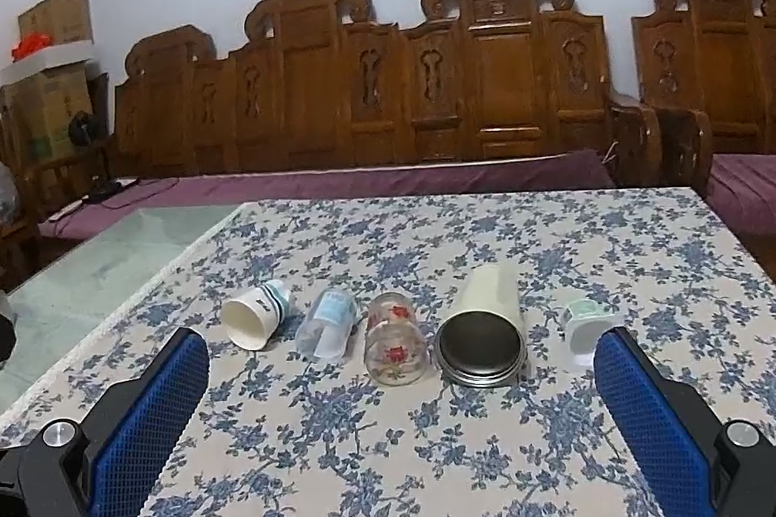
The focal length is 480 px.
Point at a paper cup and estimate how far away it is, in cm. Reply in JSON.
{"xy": [257, 313], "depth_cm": 53.3}
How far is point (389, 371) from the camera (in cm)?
49.0
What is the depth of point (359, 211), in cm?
95.6
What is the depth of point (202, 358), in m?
0.11
